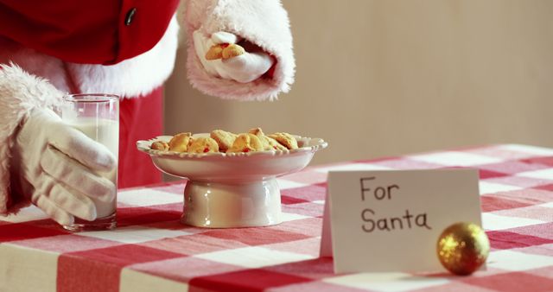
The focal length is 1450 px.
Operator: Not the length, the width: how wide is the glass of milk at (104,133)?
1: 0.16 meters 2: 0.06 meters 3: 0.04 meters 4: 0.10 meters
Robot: 2
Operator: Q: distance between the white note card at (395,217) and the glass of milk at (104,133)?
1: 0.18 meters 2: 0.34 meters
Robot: 2
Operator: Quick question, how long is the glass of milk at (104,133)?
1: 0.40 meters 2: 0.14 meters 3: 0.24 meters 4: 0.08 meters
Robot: 2
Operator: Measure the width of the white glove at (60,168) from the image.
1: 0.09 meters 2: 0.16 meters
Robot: 1
